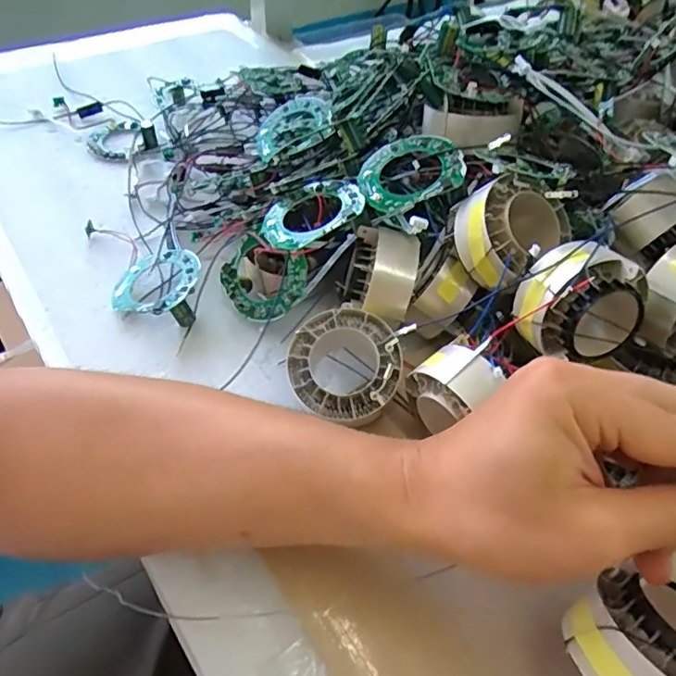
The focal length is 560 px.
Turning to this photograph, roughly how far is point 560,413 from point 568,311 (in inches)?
4.39

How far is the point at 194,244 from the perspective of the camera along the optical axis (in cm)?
42.8

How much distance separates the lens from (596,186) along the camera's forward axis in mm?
337

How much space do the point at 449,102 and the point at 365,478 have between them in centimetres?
26.0

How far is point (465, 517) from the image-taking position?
0.206 m

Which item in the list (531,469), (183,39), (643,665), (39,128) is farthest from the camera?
(183,39)

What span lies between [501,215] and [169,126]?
1.183ft

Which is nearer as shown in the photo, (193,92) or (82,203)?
(82,203)

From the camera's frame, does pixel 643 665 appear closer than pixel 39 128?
Yes

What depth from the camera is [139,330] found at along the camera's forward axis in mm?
379

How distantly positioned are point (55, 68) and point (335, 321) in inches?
18.84

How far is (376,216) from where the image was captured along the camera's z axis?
0.357 m

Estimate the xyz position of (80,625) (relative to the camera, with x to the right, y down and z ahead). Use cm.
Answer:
(-19.1, 21.3, 41.3)

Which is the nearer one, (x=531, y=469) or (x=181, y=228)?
(x=531, y=469)

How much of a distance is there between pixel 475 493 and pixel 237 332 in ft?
0.750

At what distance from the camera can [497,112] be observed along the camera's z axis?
37.3cm

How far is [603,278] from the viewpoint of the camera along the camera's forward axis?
0.291 meters

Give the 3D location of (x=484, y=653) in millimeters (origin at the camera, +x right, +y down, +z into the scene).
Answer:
(71, 152, 270)

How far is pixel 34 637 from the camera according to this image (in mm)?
406

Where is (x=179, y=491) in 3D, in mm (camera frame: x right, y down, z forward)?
(-68, 66, 240)

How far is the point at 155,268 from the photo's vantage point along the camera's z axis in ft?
1.324

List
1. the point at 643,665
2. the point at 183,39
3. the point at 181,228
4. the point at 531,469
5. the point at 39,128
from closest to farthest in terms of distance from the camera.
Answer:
the point at 531,469 → the point at 643,665 → the point at 181,228 → the point at 39,128 → the point at 183,39

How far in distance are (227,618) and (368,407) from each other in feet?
0.420
